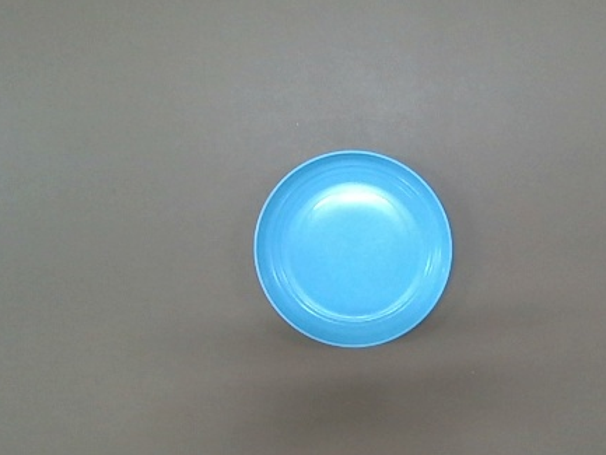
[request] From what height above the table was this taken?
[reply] 561 mm
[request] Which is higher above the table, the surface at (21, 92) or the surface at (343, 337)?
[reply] the surface at (343, 337)
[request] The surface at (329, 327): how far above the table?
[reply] 16 mm
